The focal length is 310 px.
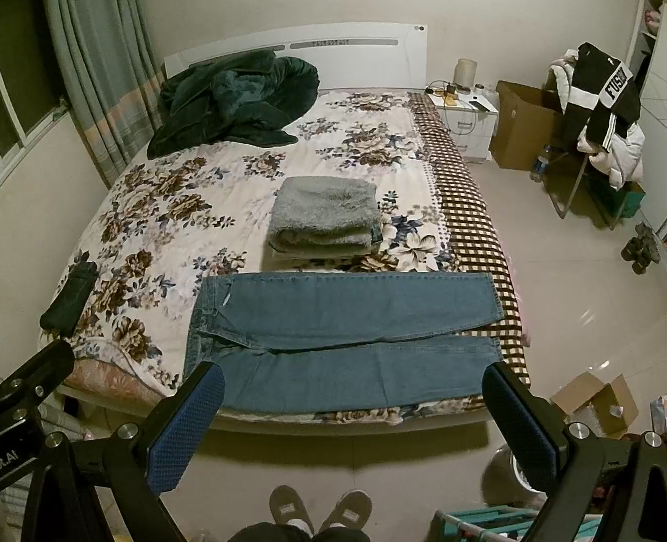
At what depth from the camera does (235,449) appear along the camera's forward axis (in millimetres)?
1250

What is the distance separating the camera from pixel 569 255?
181.0 cm

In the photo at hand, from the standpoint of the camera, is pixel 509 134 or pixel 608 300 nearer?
pixel 608 300

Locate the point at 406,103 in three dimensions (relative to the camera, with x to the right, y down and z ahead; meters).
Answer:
(0.526, -1.268, 2.043)

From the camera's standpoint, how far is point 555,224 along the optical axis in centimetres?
200.2

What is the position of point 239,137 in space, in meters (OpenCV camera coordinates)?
(-0.593, -0.826, 1.744)

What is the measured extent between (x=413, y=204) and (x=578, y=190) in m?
2.308

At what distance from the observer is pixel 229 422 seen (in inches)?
36.96

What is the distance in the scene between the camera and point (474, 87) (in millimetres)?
2242

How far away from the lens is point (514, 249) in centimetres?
187.5

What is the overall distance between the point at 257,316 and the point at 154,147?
1595 mm

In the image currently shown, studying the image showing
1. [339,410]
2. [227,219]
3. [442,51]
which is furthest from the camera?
[442,51]

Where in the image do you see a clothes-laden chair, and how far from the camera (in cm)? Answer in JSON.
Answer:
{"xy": [601, 121], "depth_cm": 137.7}

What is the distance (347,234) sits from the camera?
3.214 ft

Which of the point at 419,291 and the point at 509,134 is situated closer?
the point at 419,291

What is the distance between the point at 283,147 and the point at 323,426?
144.9cm

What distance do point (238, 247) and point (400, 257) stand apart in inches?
25.25

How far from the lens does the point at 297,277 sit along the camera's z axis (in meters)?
1.052

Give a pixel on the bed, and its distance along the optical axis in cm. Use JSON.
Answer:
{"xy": [165, 196], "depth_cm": 148.3}
